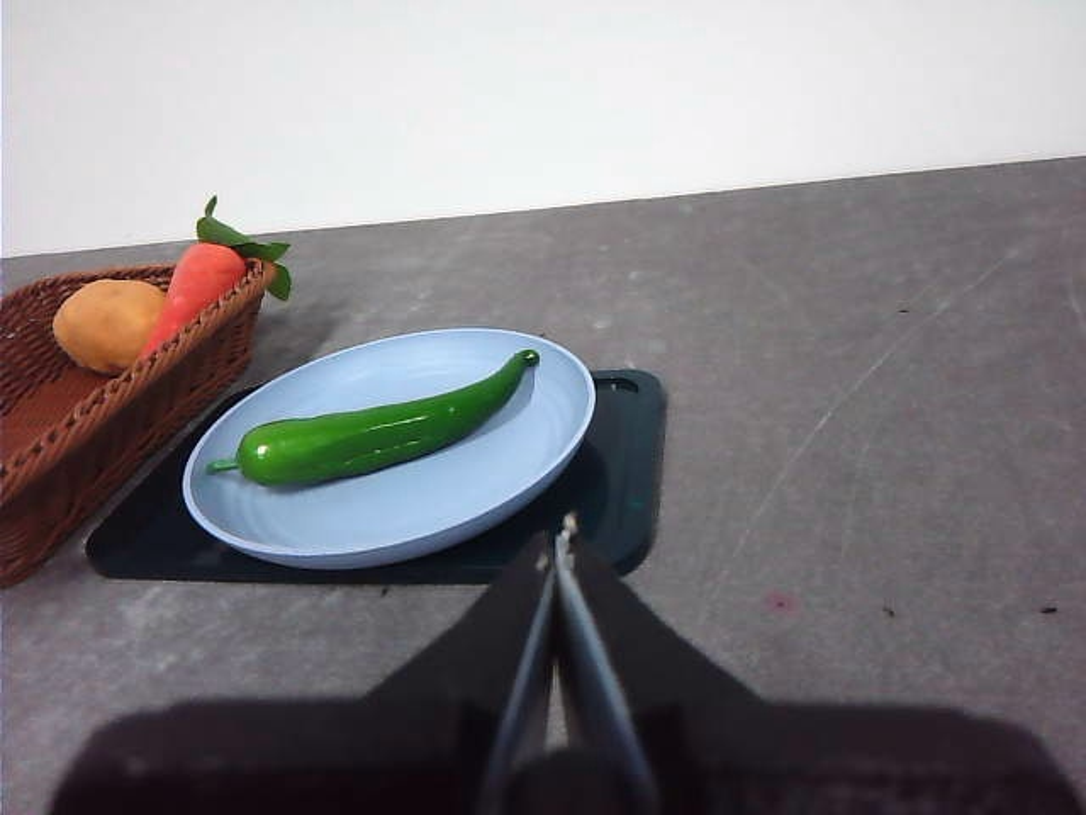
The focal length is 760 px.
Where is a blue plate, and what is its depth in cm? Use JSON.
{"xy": [511, 467], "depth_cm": 37.0}
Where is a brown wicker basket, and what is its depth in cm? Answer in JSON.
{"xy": [68, 425], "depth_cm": 35.2}
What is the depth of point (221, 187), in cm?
79.1
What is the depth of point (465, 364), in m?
0.453
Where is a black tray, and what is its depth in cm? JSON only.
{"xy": [630, 467], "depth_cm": 35.8}
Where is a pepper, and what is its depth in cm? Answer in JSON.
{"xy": [375, 432], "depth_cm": 37.1}
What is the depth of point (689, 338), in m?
0.474
